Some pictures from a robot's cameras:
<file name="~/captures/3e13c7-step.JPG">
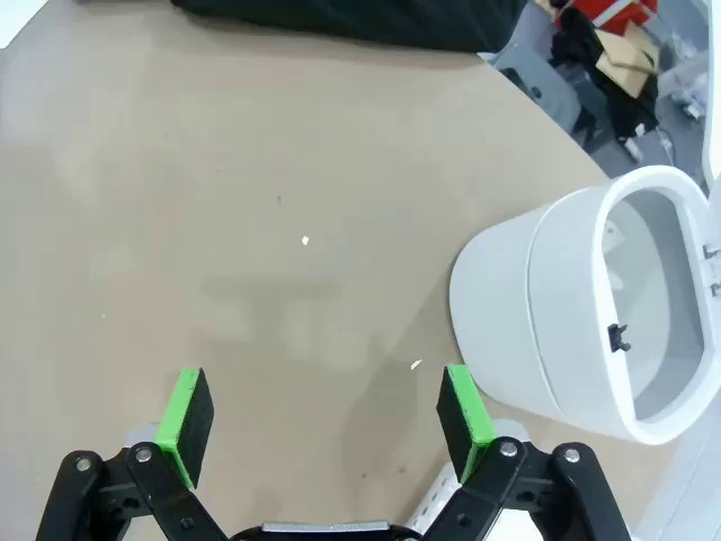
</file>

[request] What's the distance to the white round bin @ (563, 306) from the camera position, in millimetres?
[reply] 161 mm.
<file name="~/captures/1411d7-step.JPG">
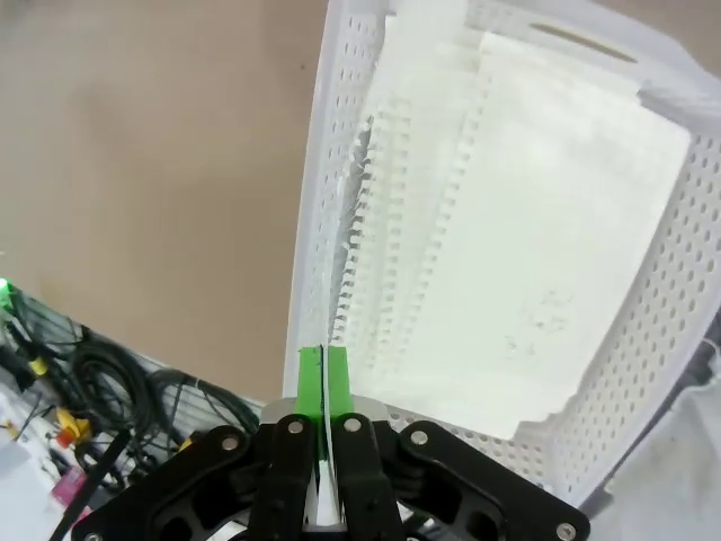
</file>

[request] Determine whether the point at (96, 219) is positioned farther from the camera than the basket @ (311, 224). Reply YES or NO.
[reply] YES.
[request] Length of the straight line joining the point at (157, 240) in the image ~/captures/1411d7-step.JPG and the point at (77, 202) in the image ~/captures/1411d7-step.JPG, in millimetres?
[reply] 101 mm.
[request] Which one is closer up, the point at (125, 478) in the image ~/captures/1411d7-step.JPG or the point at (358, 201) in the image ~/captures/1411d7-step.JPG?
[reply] The point at (358, 201) in the image ~/captures/1411d7-step.JPG.
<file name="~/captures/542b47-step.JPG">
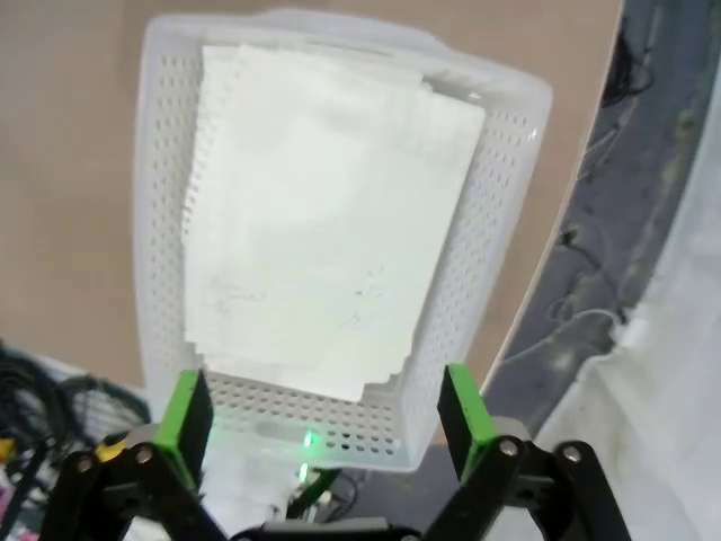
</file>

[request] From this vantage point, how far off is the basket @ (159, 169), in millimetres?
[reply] 217 mm.
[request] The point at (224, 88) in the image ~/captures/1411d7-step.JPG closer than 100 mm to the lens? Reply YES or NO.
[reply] NO.
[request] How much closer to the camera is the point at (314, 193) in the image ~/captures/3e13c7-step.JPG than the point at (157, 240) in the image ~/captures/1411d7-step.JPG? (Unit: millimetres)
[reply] 43 mm.
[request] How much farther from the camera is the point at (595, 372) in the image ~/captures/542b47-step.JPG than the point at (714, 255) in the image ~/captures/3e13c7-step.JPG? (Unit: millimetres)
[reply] 1147 mm.
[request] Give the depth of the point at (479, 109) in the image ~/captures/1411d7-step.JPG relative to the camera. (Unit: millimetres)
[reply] 201 mm.
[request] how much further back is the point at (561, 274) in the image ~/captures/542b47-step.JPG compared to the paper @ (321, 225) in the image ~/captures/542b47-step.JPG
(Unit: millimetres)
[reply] 954 mm.
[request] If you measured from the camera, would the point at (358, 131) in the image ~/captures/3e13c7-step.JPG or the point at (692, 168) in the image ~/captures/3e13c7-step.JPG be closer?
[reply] The point at (358, 131) in the image ~/captures/3e13c7-step.JPG.
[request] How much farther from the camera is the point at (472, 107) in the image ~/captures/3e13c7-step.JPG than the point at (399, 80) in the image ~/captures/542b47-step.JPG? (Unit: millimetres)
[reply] 54 mm.
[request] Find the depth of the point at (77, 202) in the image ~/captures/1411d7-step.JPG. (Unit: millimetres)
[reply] 303 mm.
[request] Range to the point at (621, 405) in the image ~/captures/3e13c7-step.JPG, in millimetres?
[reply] 145 mm.
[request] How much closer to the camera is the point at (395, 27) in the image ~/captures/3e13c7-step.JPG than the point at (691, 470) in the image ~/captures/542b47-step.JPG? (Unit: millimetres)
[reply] 521 mm.
